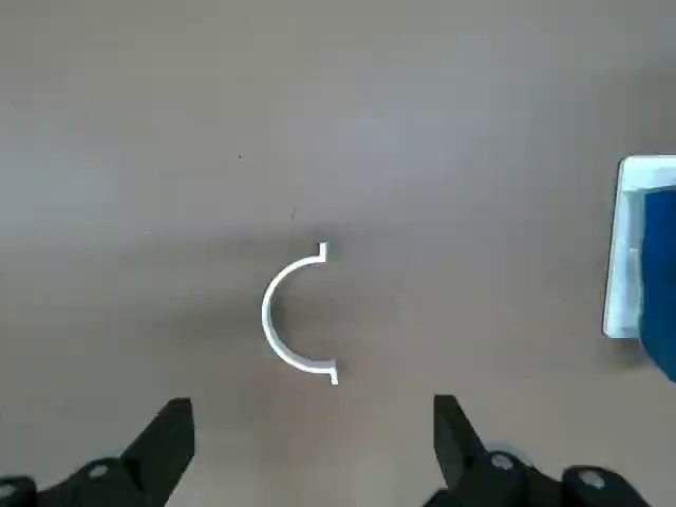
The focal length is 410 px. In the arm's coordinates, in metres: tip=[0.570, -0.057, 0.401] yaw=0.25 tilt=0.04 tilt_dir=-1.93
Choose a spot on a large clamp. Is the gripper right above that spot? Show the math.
Large clamp: at (267, 314)
Going straight down, the gripper lands at: (341, 251)
Offset right in the picture ≈ -0.101 m
Offset up in the picture ≈ -0.083 m
Picture right, in the arm's axes = (cos(yaw), sin(yaw)) = (cos(0.25), sin(0.25)) = (0.969, 0.247)
Picture up, in the arm's axes = (-sin(yaw), cos(yaw)) = (-0.247, 0.969)
Move = offset right * picture right + offset up * picture up = -0.101 * (0.969, 0.247) + (-0.083) * (-0.247, 0.969) = (-0.077, -0.105) m
New position = tip + move = (0.570, -0.057) + (-0.077, -0.105) = (0.493, -0.162) m
Distance to move = sqrt((-0.077)^2 + (-0.105)^2) = 0.130 m
Lined up (within 0.02 m)? 0.130 >= 0.02, so no
